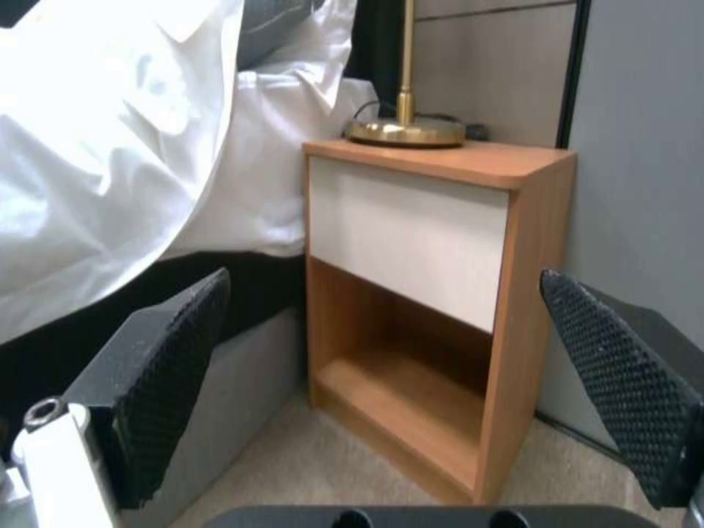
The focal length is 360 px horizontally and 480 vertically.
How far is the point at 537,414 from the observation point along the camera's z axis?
0.799 m

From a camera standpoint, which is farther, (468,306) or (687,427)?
(468,306)

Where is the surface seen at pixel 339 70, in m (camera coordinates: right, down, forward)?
(-0.025, -0.287, 0.694)

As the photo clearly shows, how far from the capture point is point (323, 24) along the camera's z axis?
2.193 ft

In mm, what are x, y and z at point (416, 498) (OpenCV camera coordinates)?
(118, 315, 642)

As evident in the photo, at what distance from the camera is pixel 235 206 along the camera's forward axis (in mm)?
572

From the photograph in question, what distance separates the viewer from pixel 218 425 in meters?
0.646

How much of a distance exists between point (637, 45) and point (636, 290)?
12.40 inches

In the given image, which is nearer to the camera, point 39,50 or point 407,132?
point 39,50

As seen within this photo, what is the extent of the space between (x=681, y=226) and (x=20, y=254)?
2.968 feet

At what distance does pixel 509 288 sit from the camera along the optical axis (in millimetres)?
460

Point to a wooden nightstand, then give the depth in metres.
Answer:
(440, 293), 0.529 metres

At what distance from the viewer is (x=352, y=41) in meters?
0.780

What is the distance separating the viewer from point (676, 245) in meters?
0.595

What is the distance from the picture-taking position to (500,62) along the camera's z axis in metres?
0.714

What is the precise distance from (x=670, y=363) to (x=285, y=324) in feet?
2.397

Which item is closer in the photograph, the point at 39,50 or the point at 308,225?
the point at 39,50

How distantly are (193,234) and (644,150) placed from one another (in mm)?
741
